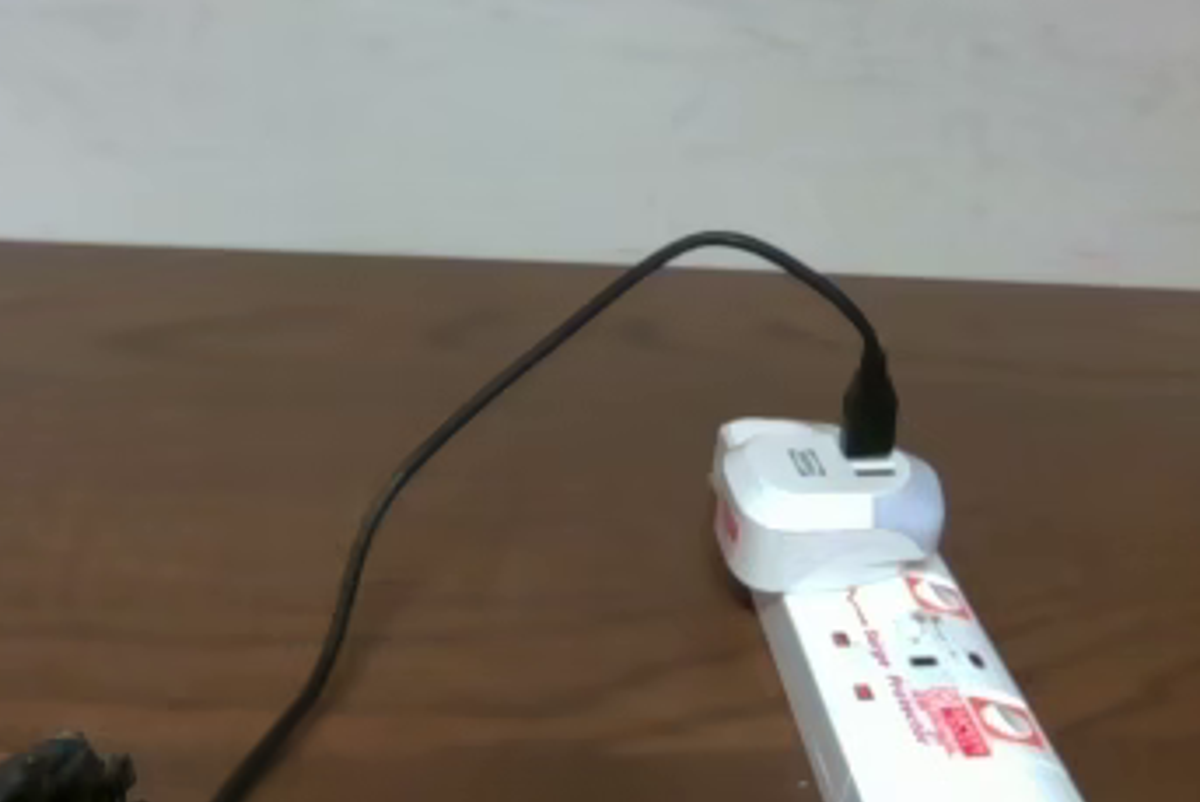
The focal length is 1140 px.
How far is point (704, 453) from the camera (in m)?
0.47
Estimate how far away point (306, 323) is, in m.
0.54
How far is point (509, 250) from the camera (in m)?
0.62
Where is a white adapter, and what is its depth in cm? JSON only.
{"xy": [946, 793], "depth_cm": 28.7}
